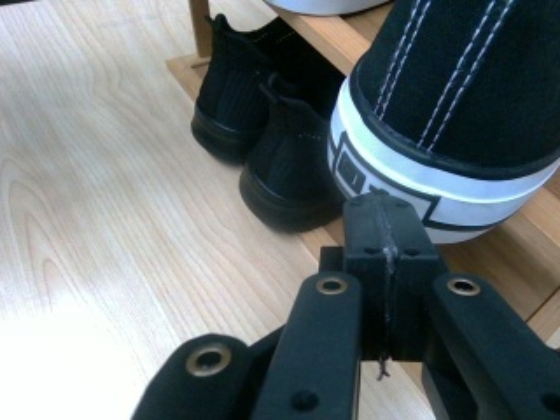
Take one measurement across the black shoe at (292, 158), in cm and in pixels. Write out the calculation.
True size ≈ 11.6 cm
Edge pixels: (292, 86), (292, 231)
Size in pixels = 231 − 86 = 145 px
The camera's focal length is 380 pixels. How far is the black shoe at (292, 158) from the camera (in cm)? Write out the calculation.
Distance = focal length × true size ÷ size in pixels = 380 × 11.6 ÷ 145 = 30.4 cm
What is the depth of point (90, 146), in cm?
35.9
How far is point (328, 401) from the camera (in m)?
0.049
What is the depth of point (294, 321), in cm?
6.4
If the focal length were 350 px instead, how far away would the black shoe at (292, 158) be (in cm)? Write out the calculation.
Distance = focal length × true size ÷ size in pixels = 350 × 11.6 ÷ 145 = 28.0 cm
